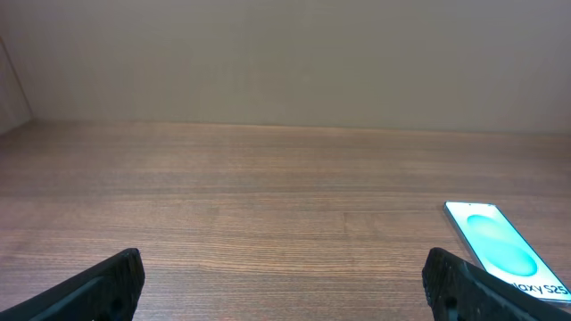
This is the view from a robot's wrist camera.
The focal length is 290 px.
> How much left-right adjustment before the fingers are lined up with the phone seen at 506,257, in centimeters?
24.4 cm to the right
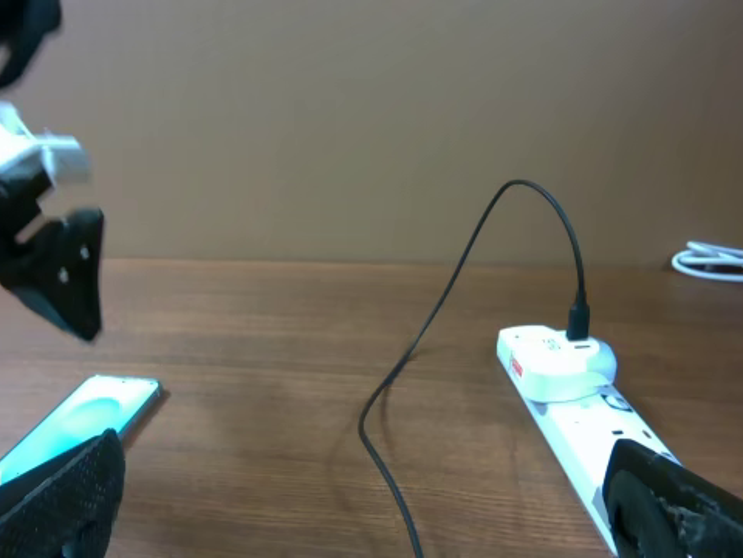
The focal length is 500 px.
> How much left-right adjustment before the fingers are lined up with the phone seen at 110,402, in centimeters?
20.2 cm to the left
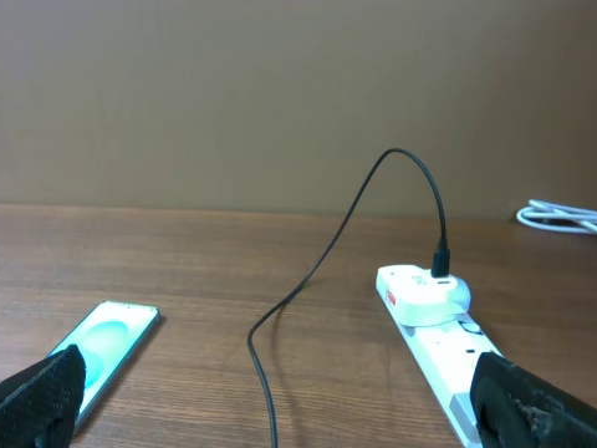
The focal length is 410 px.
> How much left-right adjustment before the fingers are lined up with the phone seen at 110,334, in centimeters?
15.8 cm to the left
